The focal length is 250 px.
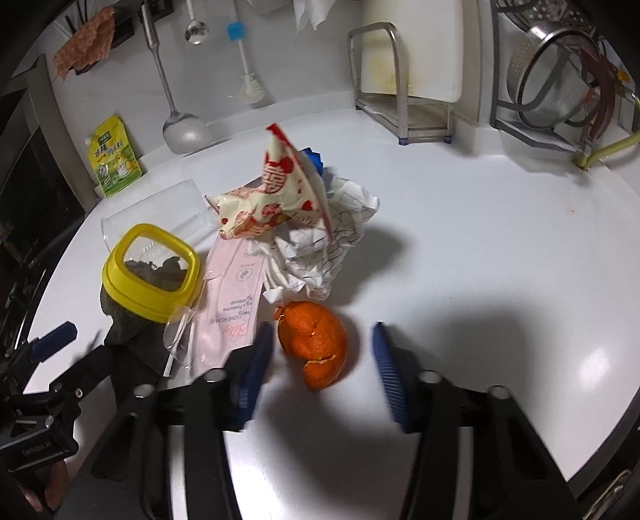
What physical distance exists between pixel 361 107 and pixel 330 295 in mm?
405

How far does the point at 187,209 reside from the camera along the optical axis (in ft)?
0.62

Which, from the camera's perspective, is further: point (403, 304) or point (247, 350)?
point (403, 304)

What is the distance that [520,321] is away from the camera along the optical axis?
11.4 centimetres

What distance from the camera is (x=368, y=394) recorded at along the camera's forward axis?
11.0 cm

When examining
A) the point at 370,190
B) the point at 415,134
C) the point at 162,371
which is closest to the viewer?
the point at 162,371

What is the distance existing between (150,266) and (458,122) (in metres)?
0.37

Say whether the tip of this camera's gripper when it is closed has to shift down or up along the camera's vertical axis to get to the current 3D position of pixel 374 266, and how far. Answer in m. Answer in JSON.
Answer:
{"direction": "up", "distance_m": 0.041}

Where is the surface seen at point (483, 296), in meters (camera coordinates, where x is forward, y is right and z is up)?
(0.131, 0.103, -0.015)

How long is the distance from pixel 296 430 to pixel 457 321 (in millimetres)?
105

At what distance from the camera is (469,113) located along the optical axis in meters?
0.22

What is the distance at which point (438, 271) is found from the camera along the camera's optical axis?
0.488ft

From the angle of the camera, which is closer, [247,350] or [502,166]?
[247,350]

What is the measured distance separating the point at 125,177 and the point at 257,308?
537 mm

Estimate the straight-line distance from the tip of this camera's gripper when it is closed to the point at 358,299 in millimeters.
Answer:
34

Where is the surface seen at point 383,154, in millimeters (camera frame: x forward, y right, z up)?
(261, 73, 141)

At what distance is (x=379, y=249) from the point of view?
16.7 cm

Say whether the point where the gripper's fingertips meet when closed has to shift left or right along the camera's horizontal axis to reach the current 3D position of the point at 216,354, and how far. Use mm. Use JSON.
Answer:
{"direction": "left", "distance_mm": 62}

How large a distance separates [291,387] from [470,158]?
1.011ft

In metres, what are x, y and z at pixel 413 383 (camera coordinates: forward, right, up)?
(0.072, 0.030, -0.037)

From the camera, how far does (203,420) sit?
0.174 feet

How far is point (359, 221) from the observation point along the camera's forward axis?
110 mm

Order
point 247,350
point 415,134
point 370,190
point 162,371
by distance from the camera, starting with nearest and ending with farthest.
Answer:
point 247,350 → point 162,371 → point 370,190 → point 415,134

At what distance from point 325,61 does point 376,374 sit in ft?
1.65

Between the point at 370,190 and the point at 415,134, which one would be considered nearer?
the point at 370,190

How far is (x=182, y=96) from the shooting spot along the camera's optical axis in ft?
1.08

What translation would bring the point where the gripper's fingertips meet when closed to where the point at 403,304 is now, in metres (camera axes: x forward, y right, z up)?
(0.009, 0.047, 0.018)
